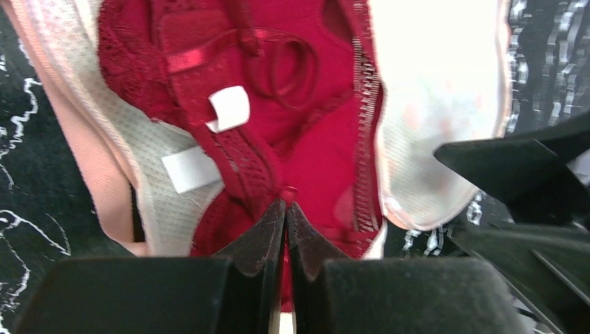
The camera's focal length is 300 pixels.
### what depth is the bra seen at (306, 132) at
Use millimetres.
approx. 182mm

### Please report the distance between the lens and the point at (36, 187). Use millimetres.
approx. 146mm

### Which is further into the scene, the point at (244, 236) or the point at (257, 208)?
the point at (257, 208)

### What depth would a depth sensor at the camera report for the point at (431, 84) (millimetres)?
approx. 263mm

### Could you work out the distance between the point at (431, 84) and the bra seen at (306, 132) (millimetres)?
approx. 149mm

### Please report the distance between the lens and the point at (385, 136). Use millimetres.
approx. 251mm

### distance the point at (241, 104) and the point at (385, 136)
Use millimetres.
approx. 136mm

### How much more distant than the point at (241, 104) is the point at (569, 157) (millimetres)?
approx. 45mm

